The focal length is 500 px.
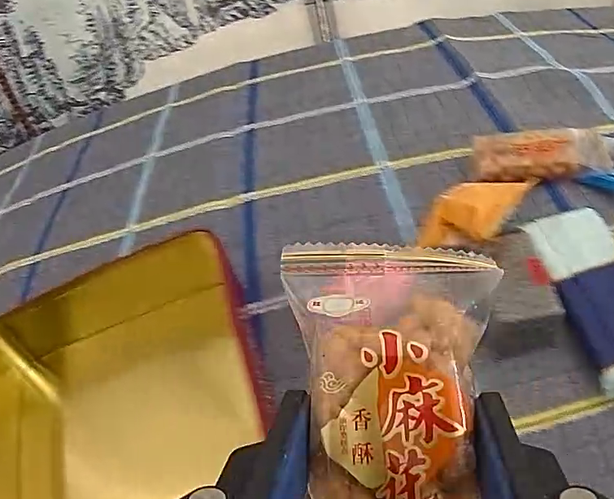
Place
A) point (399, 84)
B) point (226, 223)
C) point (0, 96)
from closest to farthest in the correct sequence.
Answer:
point (226, 223), point (399, 84), point (0, 96)

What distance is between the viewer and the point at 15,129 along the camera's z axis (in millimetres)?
707

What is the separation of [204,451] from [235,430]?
2.0 cm

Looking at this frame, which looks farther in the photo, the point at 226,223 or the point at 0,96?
the point at 0,96

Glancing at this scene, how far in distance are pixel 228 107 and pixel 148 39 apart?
0.274 m

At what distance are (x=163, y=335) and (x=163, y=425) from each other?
6.2 centimetres

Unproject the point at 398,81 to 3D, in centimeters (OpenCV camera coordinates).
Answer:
(8.5, -16.4, 46.4)

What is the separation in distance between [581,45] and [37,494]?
2.075 feet

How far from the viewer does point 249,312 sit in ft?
0.984

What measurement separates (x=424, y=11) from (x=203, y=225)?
514 millimetres

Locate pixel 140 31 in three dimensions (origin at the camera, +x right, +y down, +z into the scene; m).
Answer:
(-0.252, -0.315, 0.654)

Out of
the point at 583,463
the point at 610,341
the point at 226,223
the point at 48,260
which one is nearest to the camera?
the point at 583,463

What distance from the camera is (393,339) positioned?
10.8 cm

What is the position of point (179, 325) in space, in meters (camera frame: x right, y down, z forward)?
(-0.081, 0.046, 0.307)

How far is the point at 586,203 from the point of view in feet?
0.964

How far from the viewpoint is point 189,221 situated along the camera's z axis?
0.379 meters

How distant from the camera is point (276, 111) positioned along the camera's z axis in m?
0.473

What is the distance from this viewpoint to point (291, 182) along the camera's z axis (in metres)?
0.382

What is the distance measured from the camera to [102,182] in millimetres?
466

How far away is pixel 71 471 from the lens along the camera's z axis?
249 mm

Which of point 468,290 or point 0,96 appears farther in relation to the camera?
point 0,96

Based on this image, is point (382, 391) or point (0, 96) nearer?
point (382, 391)

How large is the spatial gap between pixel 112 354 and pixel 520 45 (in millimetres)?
493
